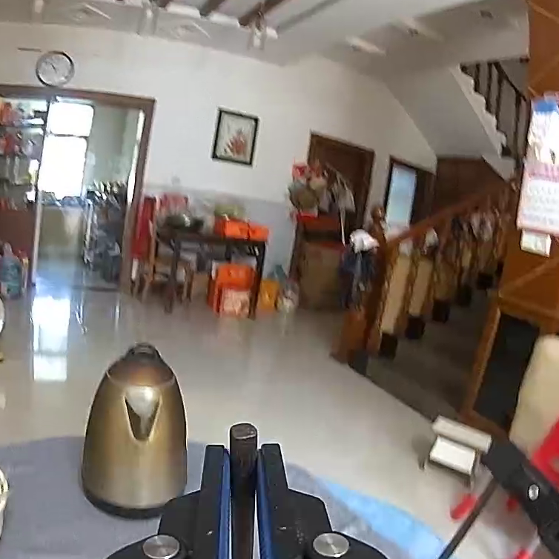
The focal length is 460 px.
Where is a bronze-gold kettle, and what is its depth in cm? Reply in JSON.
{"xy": [135, 431], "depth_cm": 56.6}
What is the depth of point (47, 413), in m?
2.017
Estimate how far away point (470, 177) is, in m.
4.936
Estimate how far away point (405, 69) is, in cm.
426.9
